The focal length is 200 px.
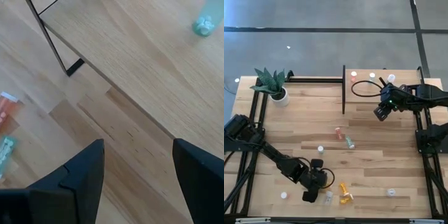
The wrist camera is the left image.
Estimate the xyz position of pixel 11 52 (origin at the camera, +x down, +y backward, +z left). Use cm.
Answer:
(-10.7, -37.2, 18.0)

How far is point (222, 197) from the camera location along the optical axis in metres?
0.061

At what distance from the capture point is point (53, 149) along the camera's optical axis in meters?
0.330

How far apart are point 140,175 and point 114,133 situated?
0.080 m

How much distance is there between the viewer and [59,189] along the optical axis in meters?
0.058

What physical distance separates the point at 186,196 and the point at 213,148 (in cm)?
11.9

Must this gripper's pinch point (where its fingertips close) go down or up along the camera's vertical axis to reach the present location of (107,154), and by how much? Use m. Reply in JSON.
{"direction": "down", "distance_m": 0.050}

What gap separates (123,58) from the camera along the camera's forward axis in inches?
8.26

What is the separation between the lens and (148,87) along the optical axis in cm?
20.2

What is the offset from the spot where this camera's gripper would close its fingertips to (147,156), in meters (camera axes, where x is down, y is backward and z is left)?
(0.054, -0.220, -0.042)

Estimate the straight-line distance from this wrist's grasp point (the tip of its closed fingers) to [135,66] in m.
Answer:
0.120

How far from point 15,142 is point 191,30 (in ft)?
0.993

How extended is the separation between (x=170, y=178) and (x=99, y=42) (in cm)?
23.6

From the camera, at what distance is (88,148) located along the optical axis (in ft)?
0.304

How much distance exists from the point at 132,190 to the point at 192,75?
0.202 metres

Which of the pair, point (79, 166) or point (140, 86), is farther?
point (140, 86)

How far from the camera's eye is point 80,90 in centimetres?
35.5

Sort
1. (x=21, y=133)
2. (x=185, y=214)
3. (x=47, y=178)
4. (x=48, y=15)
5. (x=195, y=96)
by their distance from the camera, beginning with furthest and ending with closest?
(x=21, y=133) → (x=185, y=214) → (x=48, y=15) → (x=195, y=96) → (x=47, y=178)

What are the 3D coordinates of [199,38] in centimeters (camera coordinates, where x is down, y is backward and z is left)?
(-8.2, -21.9, -9.8)

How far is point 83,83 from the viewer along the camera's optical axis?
35.8 cm

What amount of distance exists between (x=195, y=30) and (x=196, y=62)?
0.124ft

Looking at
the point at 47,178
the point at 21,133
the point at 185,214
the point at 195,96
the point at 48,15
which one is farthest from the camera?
the point at 21,133

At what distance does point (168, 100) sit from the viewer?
199 millimetres

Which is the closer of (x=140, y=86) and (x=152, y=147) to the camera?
(x=140, y=86)

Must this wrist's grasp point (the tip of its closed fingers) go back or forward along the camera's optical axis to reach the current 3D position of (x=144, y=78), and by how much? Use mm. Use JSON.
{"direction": "forward", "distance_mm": 96}

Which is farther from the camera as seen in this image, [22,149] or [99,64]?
[22,149]

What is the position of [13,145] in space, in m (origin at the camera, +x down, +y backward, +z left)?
(0.053, -0.328, 0.156)
